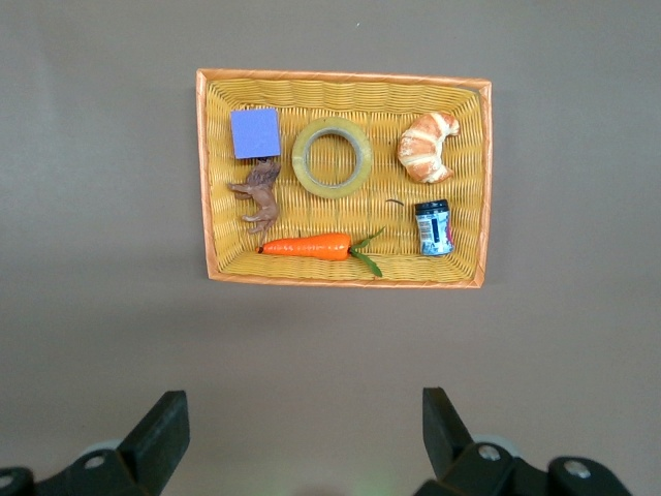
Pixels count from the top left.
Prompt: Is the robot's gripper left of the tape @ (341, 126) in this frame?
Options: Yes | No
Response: Yes

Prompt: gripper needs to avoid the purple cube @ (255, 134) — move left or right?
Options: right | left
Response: right

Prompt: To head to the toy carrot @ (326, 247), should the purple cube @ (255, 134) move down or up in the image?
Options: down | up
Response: down

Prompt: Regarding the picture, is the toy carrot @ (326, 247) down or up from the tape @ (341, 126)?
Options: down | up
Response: down

